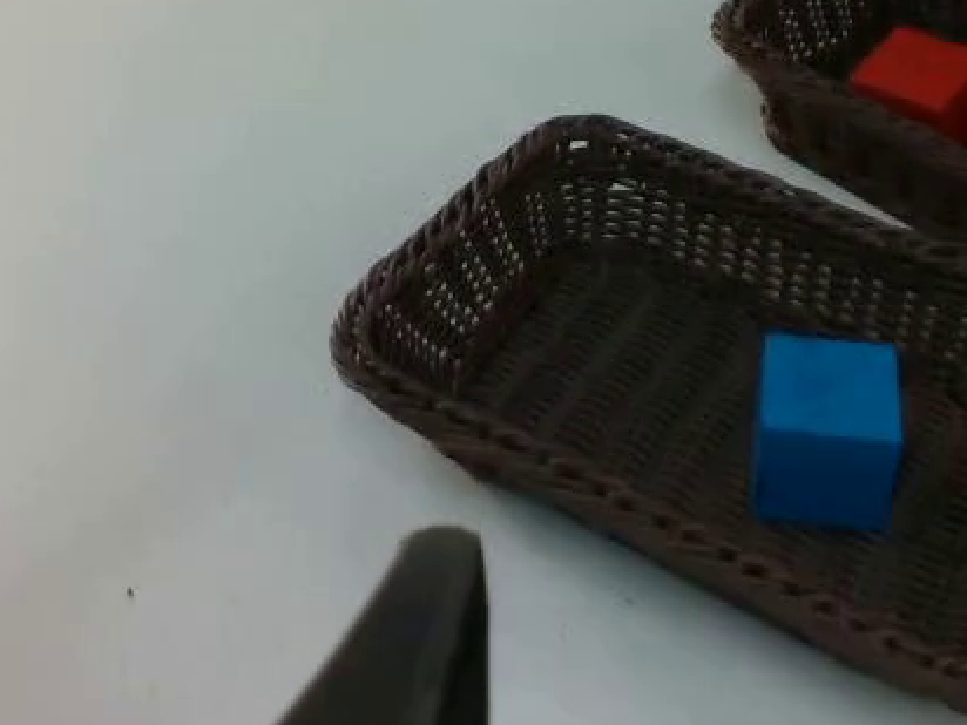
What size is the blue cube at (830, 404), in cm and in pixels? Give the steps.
Actual size ≈ 7.0 cm
Edge pixels: (816, 524), (839, 337)
Size in the image = √((839 - 816)² + (524 - 337)²) = 188 px
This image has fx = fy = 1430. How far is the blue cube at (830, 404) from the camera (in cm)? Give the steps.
Distance from the camera = focal length × actual size / size in the image = 1430 × 7.0 / 188 = 53.2 cm
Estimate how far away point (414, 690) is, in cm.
8.6
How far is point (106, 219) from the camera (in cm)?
68.4
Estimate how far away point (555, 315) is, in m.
0.62
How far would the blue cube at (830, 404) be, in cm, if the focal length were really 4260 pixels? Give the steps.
Distance from the camera = focal length × actual size / size in the image = 4260 × 7.0 / 188 = 158.6 cm
